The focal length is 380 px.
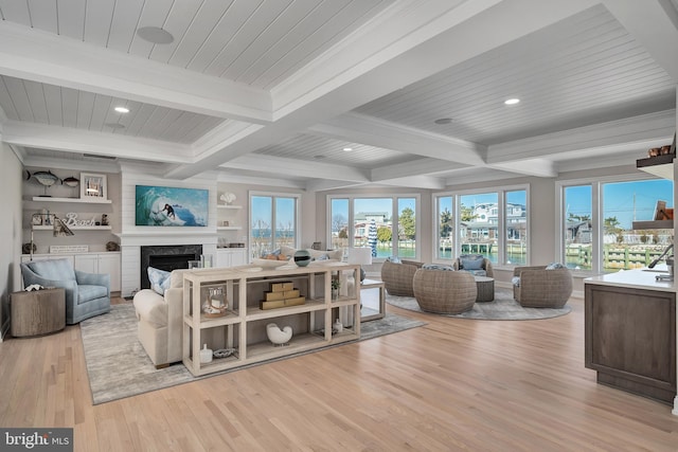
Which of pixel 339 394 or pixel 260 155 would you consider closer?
pixel 339 394

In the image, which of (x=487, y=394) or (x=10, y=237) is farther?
(x=10, y=237)

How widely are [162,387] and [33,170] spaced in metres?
5.78

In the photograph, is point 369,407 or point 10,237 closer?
point 369,407

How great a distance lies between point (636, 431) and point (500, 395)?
840mm

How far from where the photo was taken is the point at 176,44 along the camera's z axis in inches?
104

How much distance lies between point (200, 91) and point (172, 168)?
3.90 m

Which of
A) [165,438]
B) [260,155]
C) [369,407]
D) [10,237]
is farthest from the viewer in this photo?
[260,155]

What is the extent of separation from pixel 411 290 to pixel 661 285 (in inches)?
171

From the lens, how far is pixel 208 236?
7.90 metres

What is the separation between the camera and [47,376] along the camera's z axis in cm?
333

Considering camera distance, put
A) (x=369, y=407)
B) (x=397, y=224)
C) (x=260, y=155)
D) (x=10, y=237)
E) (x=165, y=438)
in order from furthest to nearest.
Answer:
1. (x=397, y=224)
2. (x=260, y=155)
3. (x=10, y=237)
4. (x=369, y=407)
5. (x=165, y=438)

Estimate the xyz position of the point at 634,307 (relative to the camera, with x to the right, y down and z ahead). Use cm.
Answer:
(238, 66, 304)

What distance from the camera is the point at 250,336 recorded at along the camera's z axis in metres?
4.13

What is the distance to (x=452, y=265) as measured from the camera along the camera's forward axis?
8.84 meters

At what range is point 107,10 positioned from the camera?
2.23 m

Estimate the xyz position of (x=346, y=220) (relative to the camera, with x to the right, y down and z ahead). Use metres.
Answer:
(0.22, -0.14, 10.28)

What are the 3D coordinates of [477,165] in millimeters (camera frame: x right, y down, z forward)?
(2179, -952, 5949)

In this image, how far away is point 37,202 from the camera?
22.0 feet

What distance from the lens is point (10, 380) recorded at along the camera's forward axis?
323 cm

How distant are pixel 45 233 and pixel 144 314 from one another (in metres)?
4.59

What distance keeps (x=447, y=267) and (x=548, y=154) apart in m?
2.17

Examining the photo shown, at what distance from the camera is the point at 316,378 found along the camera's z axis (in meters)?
3.32
